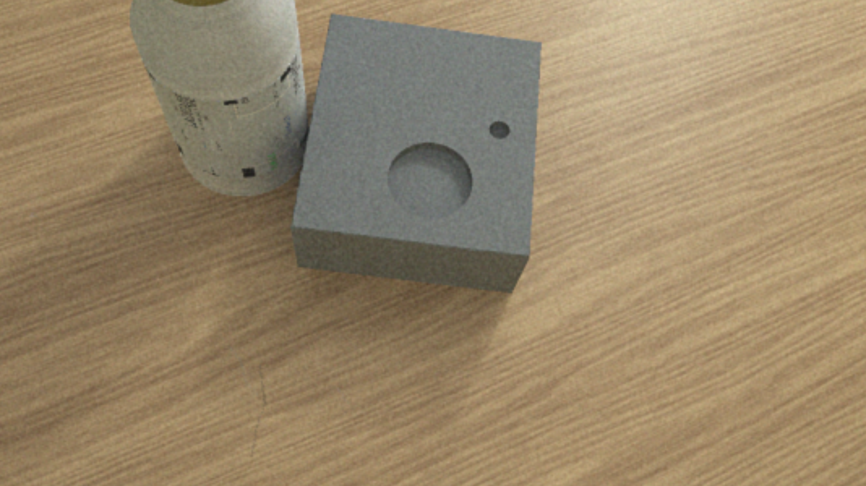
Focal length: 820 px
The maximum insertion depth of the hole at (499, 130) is 4 mm.
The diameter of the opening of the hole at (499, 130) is 8 mm.
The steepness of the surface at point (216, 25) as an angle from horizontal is 60°.
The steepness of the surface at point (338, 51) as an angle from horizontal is 0°.
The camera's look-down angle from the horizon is 66°.
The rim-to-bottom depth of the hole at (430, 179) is 5 mm.
